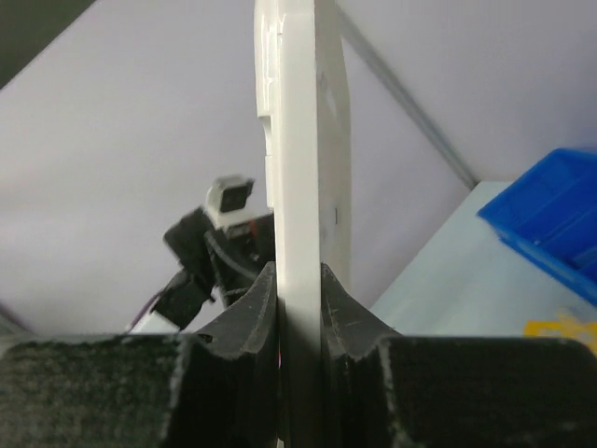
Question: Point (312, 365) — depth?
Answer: ~0.095 m

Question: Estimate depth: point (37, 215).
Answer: ~0.776 m

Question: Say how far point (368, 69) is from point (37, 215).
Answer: ~0.837 m

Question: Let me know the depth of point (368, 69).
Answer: ~0.916 m

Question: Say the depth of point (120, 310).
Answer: ~0.838 m

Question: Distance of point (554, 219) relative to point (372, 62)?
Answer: ~0.549 m

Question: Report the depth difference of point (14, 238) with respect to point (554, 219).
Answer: ~0.112 m

